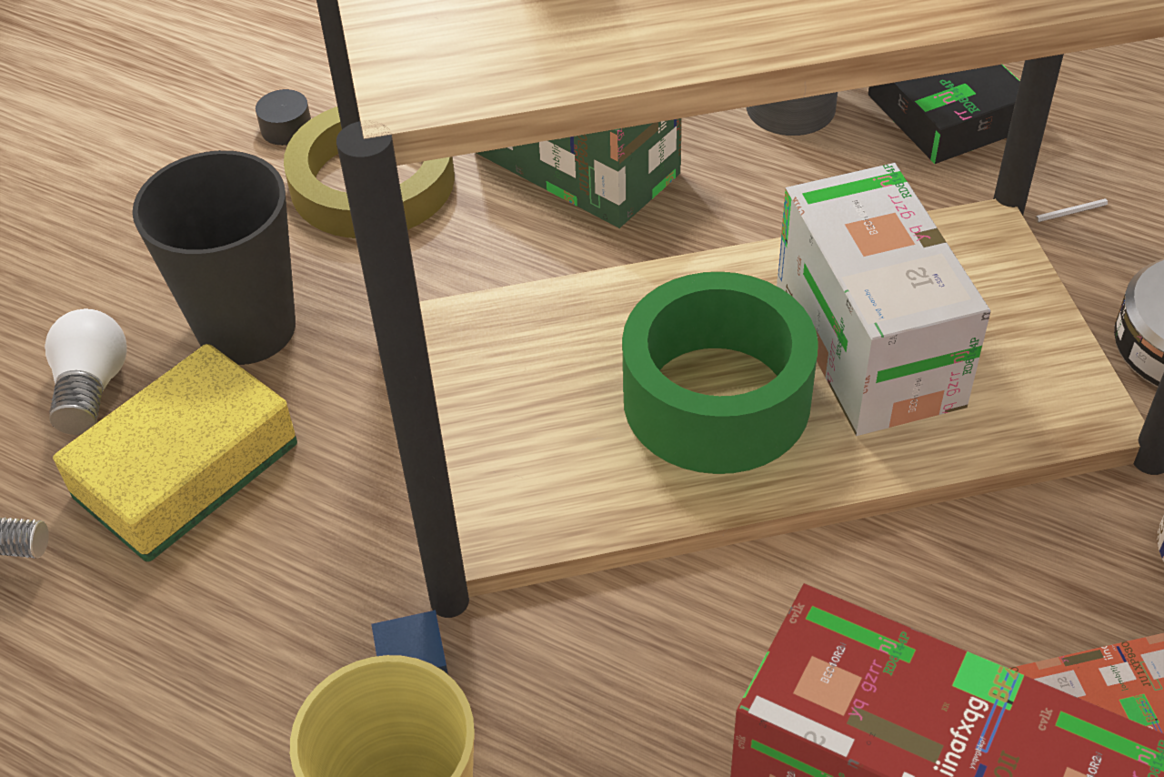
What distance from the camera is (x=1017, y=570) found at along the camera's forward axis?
0.778 meters

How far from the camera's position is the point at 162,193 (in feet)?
2.790

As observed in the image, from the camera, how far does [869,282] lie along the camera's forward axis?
785 millimetres

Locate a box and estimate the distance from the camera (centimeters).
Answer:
(951,109), 96.9 centimeters

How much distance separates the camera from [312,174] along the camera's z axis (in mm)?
959

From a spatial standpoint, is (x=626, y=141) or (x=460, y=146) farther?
(x=626, y=141)

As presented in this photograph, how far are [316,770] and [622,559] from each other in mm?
211

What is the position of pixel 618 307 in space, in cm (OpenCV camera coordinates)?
(2.1, -4.7, 88.7)

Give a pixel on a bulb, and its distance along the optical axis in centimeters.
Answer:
(82, 367), 84.4 centimeters

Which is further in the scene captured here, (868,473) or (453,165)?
(453,165)

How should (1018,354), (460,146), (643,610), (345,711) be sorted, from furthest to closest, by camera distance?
(1018,354)
(643,610)
(345,711)
(460,146)

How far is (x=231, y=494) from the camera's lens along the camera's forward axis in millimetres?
823

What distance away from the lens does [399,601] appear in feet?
2.555

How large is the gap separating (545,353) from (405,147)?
0.323m

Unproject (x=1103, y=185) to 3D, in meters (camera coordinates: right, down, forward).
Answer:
(0.329, -0.128, 0.962)

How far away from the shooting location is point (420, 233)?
3.134 feet

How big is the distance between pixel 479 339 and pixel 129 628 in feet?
0.815

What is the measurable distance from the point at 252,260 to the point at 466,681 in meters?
0.255

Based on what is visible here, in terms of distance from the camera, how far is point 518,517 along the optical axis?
0.792m
